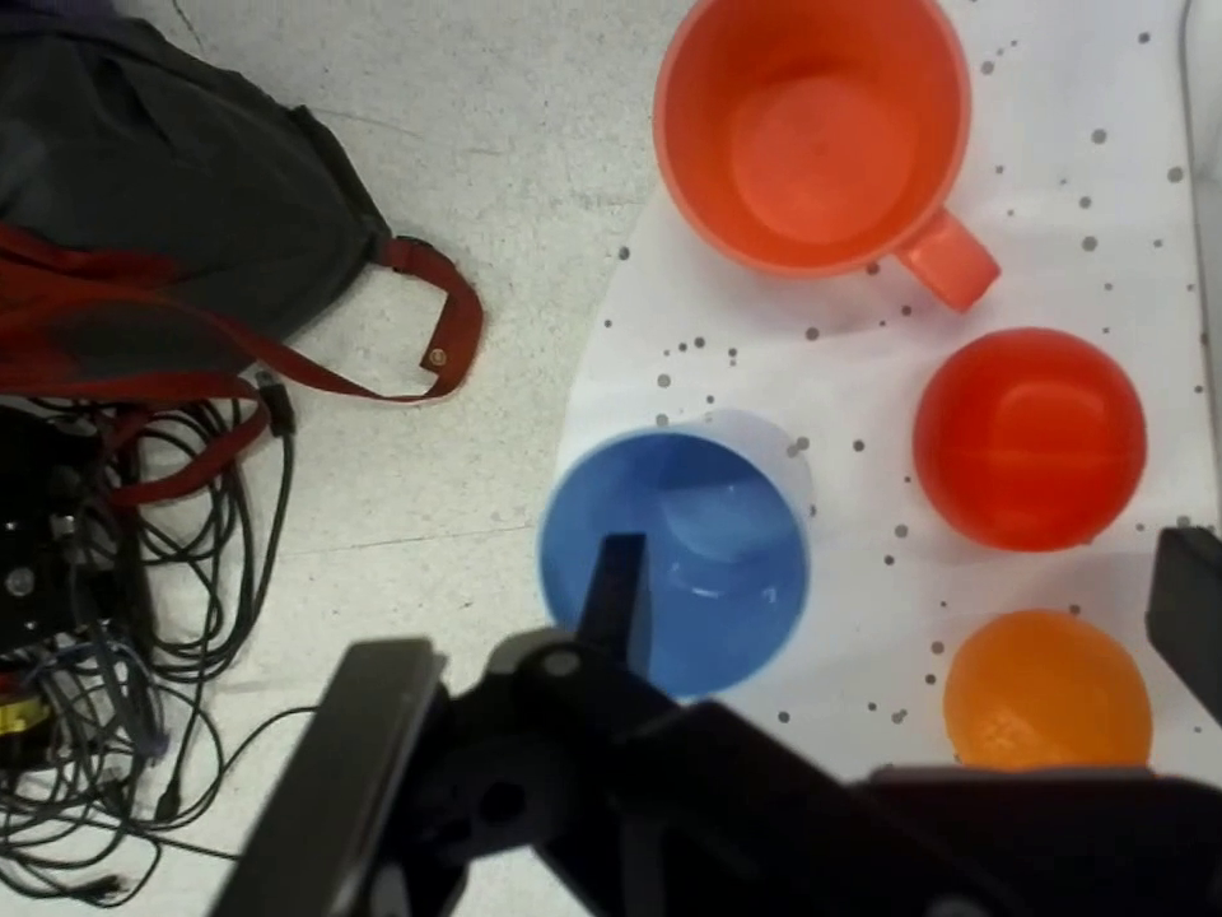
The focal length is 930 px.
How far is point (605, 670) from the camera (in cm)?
10.9
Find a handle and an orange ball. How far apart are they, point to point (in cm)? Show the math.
Handle: at (951, 263), depth ≈ 17.7 cm
Orange ball: at (1048, 694), depth ≈ 18.7 cm
Offset in the image plane ≈ 8.7 cm
Depth offset = 18.7 − 17.7 = 1.0 cm
Distance = √(offset in the image plane² + depth offset²) = √(8.7² + 1.0²) = 8.8 cm
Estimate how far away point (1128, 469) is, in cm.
17.7
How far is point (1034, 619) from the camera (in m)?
0.20
